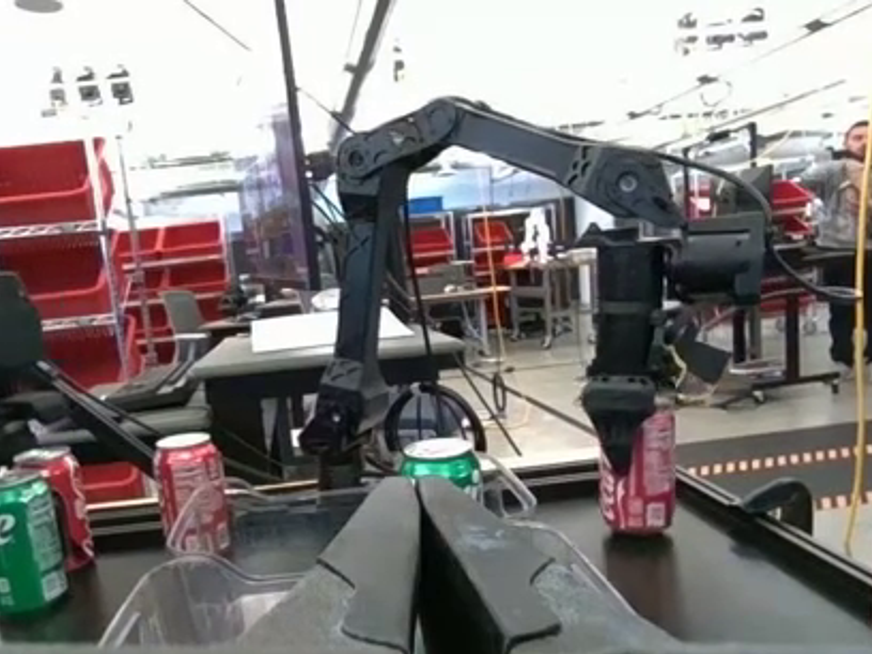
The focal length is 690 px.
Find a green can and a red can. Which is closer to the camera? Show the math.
Green can: at (13, 503), depth: about 61.8 cm
Red can: at (50, 460), depth: about 69.2 cm
Comparison: 61.8 < 69.2
Closer: green can
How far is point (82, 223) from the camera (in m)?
2.442
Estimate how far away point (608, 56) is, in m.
5.001
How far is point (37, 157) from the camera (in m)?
2.493
